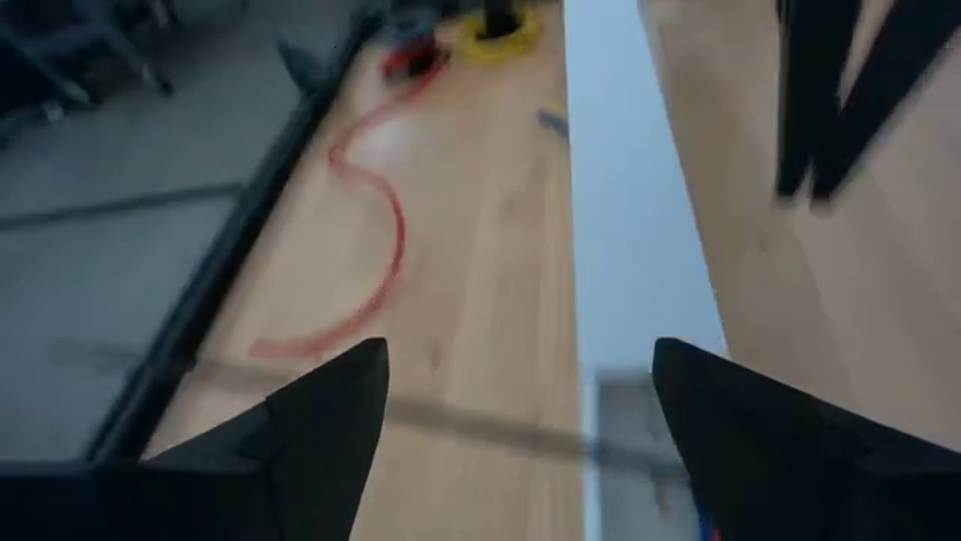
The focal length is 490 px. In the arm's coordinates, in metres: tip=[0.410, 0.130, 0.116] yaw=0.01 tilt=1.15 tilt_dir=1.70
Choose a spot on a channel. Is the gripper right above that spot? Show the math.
Channel: at (616, 226)
Going straight down, the gripper lands at: (589, 525)
Offset right in the picture ≈ 0.034 m
Offset up in the picture ≈ 0.102 m
Picture right, in the arm's axes = (cos(yaw), sin(yaw)) = (cos(0.01), sin(0.01)) = (1.000, 0.010)
Picture up, in the arm's axes = (-sin(yaw), cos(yaw)) = (-0.010, 1.000)
Move = offset right × picture right + offset up × picture up = 0.034 × (1.000, 0.010) + 0.102 × (-0.010, 1.000) = (0.033, 0.102) m
Target = tip + move = (0.410, 0.130) + (0.033, 0.102) = (0.443, 0.232) m
Length of the move = √(0.033² + 0.102²) = 0.107 m
Lined up (within 0.02 m)? 0.107 ≥ 0.02, so no
